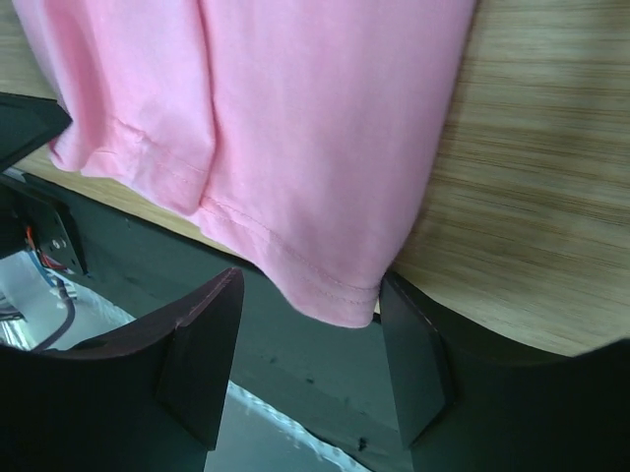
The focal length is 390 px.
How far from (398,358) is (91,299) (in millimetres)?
360

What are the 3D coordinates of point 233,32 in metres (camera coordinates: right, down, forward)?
(-0.030, -0.073, 0.137)

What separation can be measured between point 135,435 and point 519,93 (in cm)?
11.4

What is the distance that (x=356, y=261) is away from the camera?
0.14 metres

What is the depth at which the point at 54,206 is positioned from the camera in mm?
304

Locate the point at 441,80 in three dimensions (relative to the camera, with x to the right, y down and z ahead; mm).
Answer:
(34, -42, 104)

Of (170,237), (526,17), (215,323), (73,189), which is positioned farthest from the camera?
(73,189)

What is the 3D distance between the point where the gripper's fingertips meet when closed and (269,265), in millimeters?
26

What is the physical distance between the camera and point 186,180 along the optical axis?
172mm

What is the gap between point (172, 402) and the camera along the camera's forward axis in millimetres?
80

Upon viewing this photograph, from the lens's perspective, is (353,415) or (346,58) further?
(353,415)

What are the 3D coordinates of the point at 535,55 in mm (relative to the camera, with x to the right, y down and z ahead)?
(53, -43, 92)

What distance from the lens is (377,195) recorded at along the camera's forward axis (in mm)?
128

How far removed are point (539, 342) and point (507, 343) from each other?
57mm

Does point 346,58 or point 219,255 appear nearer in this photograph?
point 346,58

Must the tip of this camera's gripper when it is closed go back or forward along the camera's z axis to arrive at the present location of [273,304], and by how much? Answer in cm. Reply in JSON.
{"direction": "forward", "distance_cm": 5.0}

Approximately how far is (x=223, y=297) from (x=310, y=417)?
0.14 metres

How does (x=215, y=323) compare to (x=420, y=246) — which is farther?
(x=420, y=246)

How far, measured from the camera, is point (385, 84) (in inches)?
4.42

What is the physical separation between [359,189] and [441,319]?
2.10 inches

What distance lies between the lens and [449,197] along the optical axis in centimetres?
12.1

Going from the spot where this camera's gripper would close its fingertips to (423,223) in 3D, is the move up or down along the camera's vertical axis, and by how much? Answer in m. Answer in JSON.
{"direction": "up", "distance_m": 0.022}

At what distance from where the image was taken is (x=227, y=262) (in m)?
0.21

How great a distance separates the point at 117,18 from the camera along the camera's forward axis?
16.8 cm

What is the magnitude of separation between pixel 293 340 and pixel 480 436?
146 millimetres

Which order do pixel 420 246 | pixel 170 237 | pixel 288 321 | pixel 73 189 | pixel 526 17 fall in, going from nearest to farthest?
1. pixel 526 17
2. pixel 420 246
3. pixel 288 321
4. pixel 170 237
5. pixel 73 189

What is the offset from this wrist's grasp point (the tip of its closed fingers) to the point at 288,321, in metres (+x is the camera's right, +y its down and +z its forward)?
(-0.011, 0.026, 0.048)
